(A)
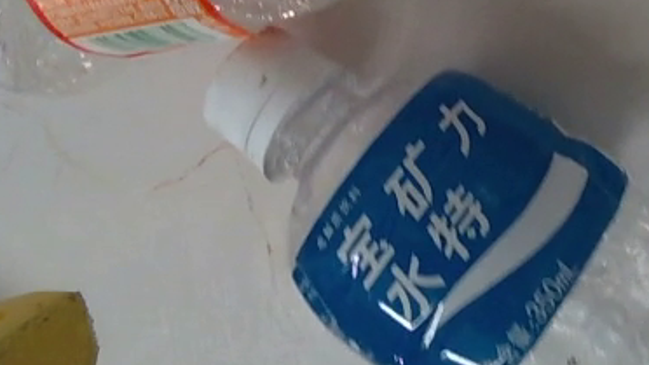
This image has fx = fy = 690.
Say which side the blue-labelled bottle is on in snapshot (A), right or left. right
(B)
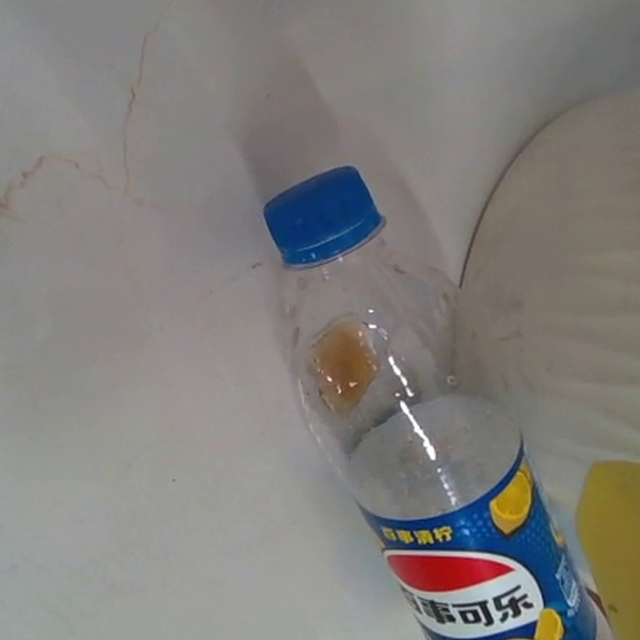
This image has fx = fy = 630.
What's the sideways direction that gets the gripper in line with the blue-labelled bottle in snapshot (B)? right
